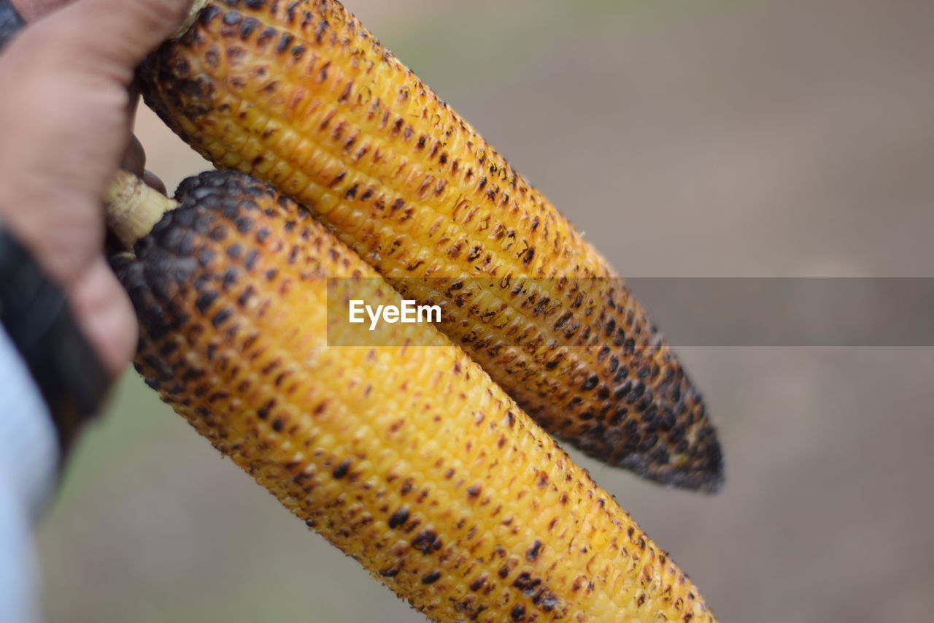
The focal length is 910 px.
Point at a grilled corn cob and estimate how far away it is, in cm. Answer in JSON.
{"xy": [376, 423], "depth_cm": 19.7}
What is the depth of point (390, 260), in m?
0.21
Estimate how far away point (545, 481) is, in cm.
21.7
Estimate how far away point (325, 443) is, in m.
0.20
